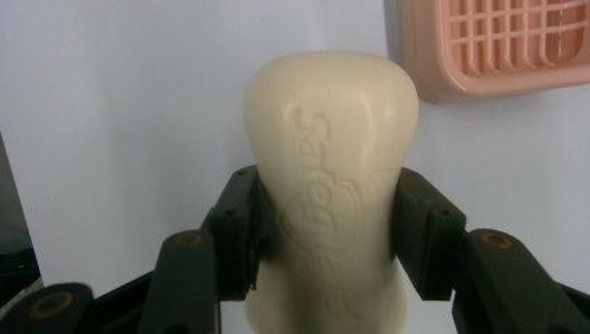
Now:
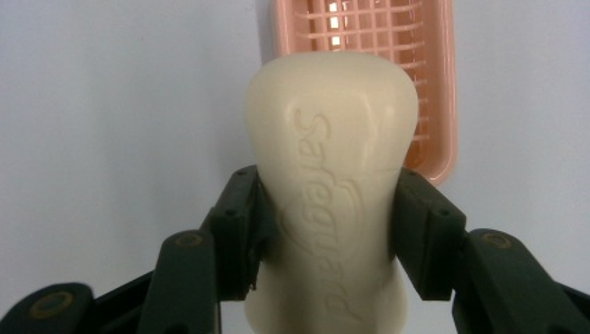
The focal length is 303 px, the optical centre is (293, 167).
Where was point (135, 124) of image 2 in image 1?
[232, 20]
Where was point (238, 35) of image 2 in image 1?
out of view
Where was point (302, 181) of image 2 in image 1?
moved
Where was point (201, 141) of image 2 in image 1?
[305, 38]
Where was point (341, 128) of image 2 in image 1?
moved
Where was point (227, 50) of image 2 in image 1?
out of view
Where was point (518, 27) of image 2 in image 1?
out of view
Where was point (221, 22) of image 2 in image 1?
out of view
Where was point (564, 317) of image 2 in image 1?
on the gripper
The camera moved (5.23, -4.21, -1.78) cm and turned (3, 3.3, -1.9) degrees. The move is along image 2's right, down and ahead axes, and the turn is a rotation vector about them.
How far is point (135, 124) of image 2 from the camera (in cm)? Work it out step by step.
Match in image 1: (232, 20)
Lens distortion: small
Without the rotation = (232, 20) rotated by (-3, -3.3, 1.9) degrees = (220, 35)
Parallax in y = 35 - 124 = -89 px
Pixels from centre = 35 - 167 = -132 px
Depth = (focal length · move down - pixels from centre · move ahead) / parallax = (303 · (-4.21) - (-132) · (-1.78)) / (-89) = (-1275.63 - 234.96) / (-89) = -1510.59 / (-89) = 17.0 cm
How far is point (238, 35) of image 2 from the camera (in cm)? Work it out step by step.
Match in image 1: out of view, so can't triangulate
Estimated depth ≈ 16.6 cm
